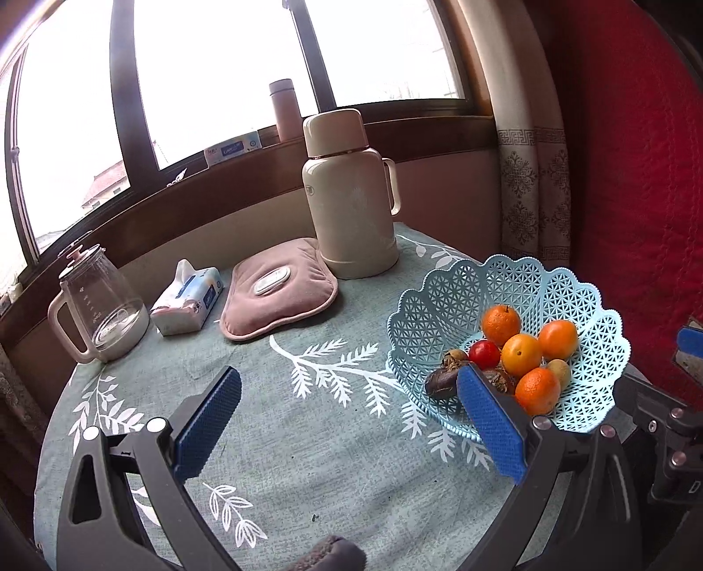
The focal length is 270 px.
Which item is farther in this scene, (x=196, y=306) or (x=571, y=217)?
(x=571, y=217)

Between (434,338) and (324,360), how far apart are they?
0.371 ft

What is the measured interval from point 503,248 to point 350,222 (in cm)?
75.1

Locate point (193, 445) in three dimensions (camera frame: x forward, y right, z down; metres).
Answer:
(0.066, -0.050, 0.050)

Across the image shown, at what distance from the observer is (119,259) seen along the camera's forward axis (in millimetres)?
465

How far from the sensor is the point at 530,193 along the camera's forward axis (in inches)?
25.96

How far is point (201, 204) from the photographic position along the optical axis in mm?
504

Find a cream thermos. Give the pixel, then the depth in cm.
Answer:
[347,197], 35.3 cm

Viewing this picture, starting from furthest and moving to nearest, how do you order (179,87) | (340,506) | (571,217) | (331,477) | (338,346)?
(571,217) > (179,87) > (338,346) > (331,477) > (340,506)

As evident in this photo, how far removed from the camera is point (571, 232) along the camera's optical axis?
27.65 inches

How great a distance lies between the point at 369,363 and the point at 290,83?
62.3cm

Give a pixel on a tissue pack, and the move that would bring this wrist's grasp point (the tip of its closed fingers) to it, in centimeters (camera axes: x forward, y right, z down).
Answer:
(187,298), offset (23.5, -24.9, -2.1)

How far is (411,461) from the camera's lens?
0.543 feet

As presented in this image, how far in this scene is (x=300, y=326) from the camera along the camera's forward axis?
324mm

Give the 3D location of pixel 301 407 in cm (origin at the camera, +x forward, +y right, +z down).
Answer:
(22.8, -4.3, 10.7)

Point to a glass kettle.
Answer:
(99,303)

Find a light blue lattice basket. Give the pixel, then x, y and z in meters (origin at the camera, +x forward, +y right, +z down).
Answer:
(440, 298), at (0.269, 0.094, 0.009)

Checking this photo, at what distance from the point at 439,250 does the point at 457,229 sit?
439mm

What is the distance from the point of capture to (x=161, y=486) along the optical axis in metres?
0.04

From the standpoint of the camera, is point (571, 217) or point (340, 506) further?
point (571, 217)

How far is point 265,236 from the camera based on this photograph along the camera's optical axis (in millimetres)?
587
